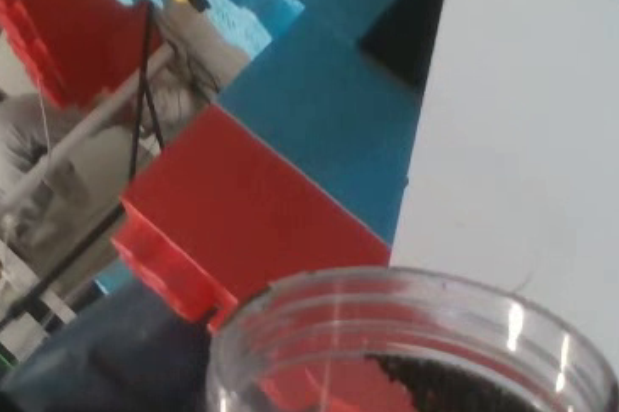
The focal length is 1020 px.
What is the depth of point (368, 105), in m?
1.056
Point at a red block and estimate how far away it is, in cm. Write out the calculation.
Position in the image: (228, 221)
Opposite edges: (183, 314), (301, 174)
Size in pixels = √((301 − 183)² + (314 − 174)²) = 183 px
Actual size ≈ 19.0 cm
Depth = focal length × actual size ÷ size in pixels = 1020 × 19.0 ÷ 183 = 105.9 cm
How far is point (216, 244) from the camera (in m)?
1.046
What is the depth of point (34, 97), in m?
2.621
